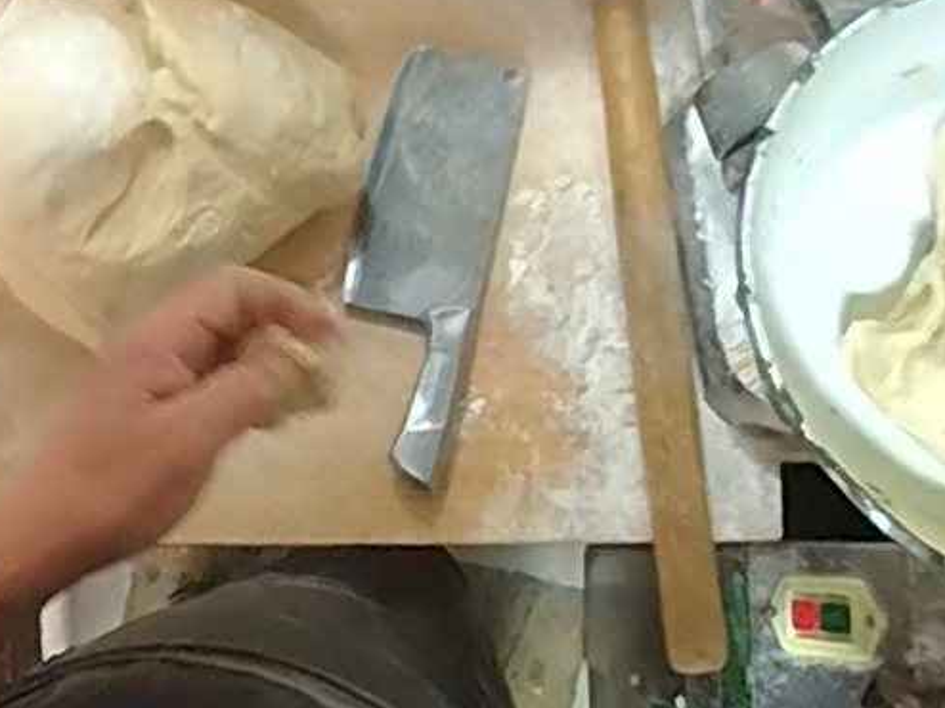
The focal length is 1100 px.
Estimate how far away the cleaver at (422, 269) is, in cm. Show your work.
Edge pixels: (481, 56), (393, 470)
Real size: about 27.1 cm
Size in the image = sqrt((481 - 393)^2 + (470 - 56)^2) = 423 px
Depth = focal length * real size / size in the image = 1100 * 27.1 / 423 = 70.5 cm
